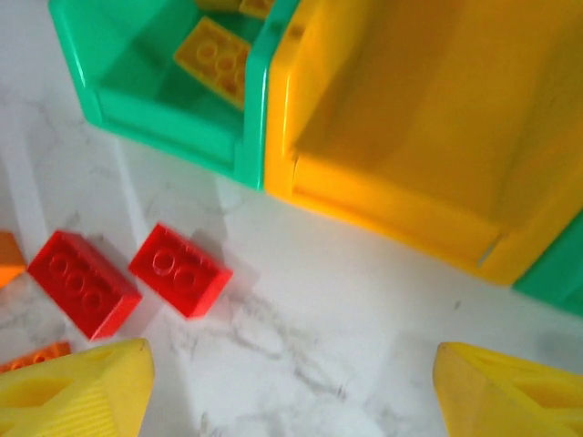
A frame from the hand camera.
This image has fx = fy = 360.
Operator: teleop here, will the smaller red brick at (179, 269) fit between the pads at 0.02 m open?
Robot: Nope
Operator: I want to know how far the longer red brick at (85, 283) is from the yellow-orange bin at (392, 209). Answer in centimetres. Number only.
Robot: 17.4
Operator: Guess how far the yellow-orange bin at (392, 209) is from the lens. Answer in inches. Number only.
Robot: 6.1
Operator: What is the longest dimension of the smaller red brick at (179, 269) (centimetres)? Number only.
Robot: 5.1
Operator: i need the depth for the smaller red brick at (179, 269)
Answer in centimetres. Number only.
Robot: 19.2
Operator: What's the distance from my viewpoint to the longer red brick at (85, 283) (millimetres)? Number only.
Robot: 204
